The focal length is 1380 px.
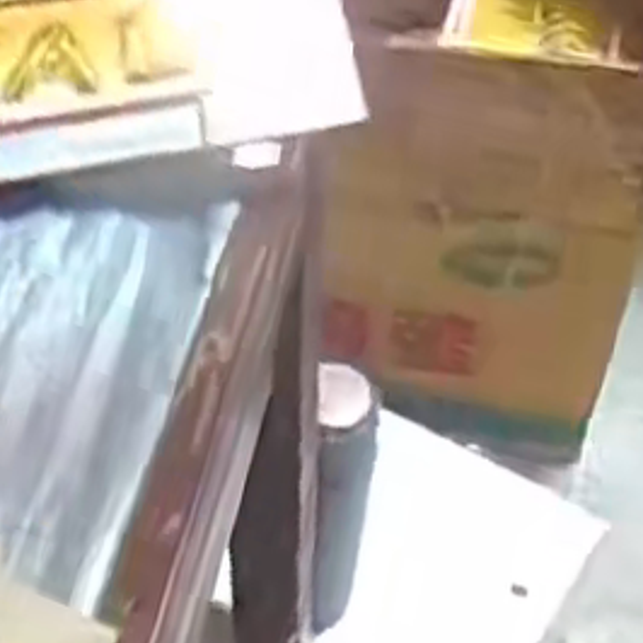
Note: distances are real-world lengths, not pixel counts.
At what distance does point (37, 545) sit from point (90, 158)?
0.552ft

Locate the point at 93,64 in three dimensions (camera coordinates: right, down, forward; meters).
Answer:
(-0.093, -0.105, 0.571)

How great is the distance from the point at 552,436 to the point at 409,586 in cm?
30.6

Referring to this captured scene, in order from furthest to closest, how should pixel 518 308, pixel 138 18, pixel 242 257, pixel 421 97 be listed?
1. pixel 518 308
2. pixel 421 97
3. pixel 138 18
4. pixel 242 257

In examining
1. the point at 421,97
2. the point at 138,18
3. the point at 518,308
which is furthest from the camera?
the point at 518,308

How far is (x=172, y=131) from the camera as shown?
21.23 inches

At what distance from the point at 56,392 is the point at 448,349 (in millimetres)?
790

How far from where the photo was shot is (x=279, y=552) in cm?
80.2

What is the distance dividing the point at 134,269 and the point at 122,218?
0.092ft

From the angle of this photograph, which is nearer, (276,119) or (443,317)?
(276,119)

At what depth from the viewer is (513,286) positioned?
1.181m

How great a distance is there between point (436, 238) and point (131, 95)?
2.040 feet

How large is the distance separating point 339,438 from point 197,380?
402 millimetres

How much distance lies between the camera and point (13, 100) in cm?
55.2

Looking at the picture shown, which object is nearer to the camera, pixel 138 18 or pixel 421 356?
pixel 138 18

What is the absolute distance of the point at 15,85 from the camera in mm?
558

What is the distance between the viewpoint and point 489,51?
3.262 feet

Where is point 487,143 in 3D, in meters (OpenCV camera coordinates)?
(0.124, -0.133, 1.071)

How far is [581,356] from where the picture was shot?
123.4cm

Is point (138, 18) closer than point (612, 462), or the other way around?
point (138, 18)

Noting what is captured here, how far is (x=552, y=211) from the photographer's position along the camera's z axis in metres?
1.116

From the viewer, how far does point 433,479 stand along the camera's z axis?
110.6cm

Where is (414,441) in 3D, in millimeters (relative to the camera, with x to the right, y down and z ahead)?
(76, 98, 1132)
